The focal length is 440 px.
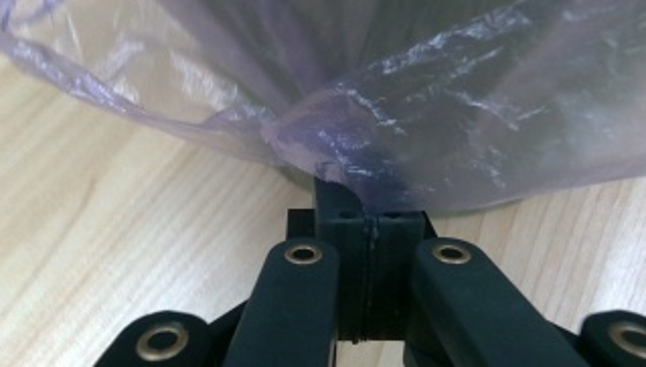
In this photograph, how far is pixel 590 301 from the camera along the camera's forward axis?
13.6 centimetres

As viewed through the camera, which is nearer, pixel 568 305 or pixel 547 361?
pixel 547 361

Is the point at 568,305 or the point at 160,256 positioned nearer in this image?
the point at 568,305

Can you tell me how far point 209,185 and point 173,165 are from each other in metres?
0.02

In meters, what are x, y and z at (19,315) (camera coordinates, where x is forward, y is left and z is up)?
(0.152, 0.107, -0.047)

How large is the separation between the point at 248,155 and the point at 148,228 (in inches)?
1.84

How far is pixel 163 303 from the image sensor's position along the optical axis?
0.15 meters

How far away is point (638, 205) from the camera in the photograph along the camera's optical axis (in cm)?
15.0

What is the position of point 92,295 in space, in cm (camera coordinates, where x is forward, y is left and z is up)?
(15.3, 8.2, -3.9)

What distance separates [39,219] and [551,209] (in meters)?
0.19

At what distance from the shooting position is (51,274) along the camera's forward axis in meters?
0.16

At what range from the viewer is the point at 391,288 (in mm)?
85

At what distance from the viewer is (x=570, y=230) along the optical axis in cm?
14.8

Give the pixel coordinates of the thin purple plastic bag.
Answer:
[452, 110]

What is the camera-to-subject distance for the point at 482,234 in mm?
151

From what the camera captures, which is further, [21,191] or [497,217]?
[21,191]

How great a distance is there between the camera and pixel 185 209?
6.61 inches

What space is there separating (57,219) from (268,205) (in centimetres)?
8.5
